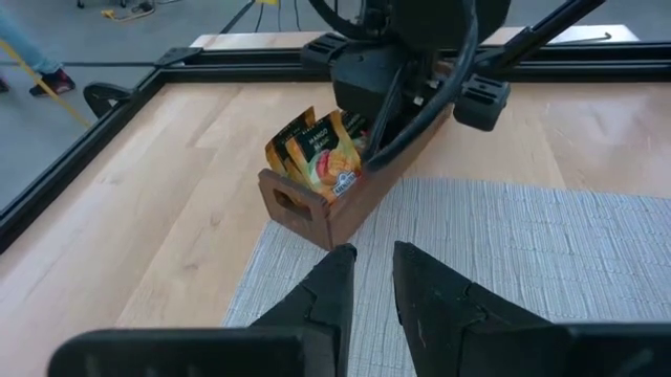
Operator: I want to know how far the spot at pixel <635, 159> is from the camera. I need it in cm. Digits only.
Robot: 33.7
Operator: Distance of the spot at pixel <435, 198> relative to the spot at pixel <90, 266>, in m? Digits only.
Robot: 0.326
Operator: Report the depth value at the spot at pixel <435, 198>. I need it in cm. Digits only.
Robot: 32.6
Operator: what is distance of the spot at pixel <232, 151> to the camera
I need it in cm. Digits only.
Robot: 40.3
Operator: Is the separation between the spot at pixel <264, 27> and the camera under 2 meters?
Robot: no
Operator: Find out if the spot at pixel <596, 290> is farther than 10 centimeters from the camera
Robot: yes
